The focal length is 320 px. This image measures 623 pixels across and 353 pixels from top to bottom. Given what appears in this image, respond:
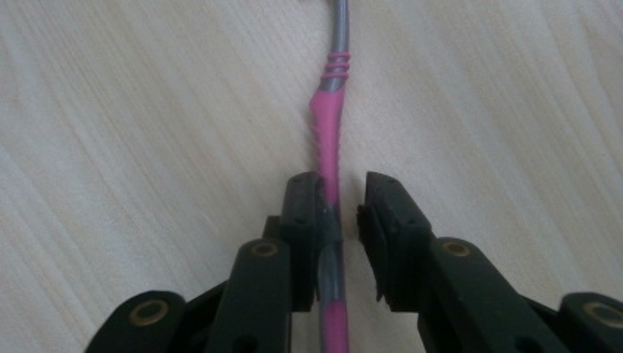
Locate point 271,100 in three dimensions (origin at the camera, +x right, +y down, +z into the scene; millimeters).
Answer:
(-15, -28, 118)

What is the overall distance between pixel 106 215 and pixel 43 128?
0.04 meters

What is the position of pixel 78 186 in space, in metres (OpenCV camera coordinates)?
(-0.084, 0.004, 0.115)

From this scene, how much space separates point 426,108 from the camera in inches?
4.77

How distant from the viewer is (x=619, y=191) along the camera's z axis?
12.6 cm

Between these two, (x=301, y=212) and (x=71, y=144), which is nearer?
(x=301, y=212)

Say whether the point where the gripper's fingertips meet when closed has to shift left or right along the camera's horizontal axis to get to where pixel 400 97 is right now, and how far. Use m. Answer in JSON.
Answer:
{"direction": "right", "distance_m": 0.025}

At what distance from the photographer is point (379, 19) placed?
120mm

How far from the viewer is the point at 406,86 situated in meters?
0.12

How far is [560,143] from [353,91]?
0.276 feet

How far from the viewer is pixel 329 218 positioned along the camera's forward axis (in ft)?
0.30

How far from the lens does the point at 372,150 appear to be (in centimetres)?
12.1

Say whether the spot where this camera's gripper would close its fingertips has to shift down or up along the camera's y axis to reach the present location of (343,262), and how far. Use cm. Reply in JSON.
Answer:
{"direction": "down", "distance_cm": 2.0}

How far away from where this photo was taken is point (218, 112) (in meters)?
0.12

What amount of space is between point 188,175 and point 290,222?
0.06 meters

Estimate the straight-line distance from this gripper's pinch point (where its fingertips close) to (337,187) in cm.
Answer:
1.7

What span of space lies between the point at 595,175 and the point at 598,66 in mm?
43

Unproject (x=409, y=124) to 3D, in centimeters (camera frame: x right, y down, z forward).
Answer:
(3.7, -2.0, 12.1)

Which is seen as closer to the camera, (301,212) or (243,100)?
(301,212)

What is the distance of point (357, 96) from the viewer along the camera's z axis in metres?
0.12

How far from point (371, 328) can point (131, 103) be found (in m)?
0.12

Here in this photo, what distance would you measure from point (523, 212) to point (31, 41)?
7.60 inches

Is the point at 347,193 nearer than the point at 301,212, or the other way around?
the point at 301,212

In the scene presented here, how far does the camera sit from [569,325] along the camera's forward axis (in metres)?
0.06

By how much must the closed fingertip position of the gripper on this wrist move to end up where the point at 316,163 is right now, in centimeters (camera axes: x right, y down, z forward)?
(-0.7, -1.1, 0.7)
